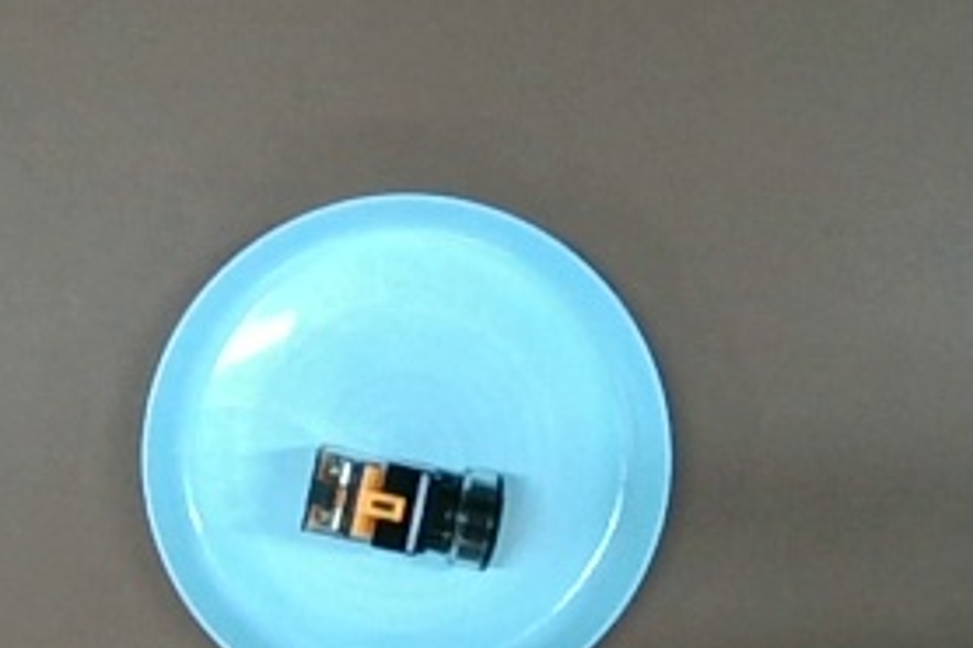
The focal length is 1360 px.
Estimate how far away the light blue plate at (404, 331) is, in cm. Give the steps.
Actual size ≈ 18.6 cm
Edges: (145, 458), (670, 458)
Size in pixels = 670 - 145 = 525 px
Distance = focal length * actual size / size in pixels = 1360 * 18.6 / 525 = 48.2 cm
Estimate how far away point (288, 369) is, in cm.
49.2
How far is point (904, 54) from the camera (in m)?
0.48
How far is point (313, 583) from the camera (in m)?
0.50
